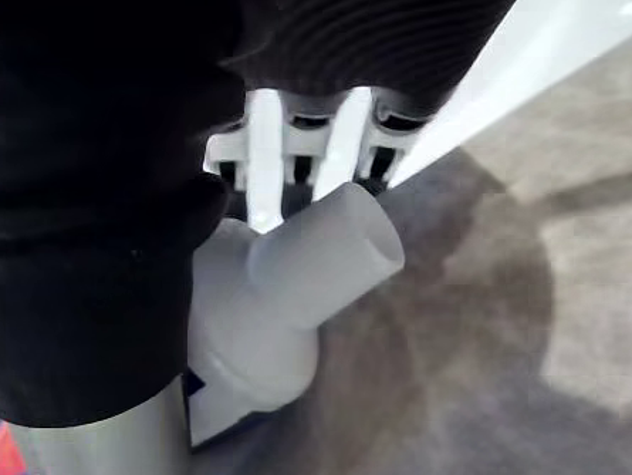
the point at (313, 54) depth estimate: 3.3 inches
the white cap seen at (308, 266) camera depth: 4.0 inches
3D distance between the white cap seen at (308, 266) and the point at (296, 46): 1.8 inches
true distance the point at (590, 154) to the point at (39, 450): 5.4 inches
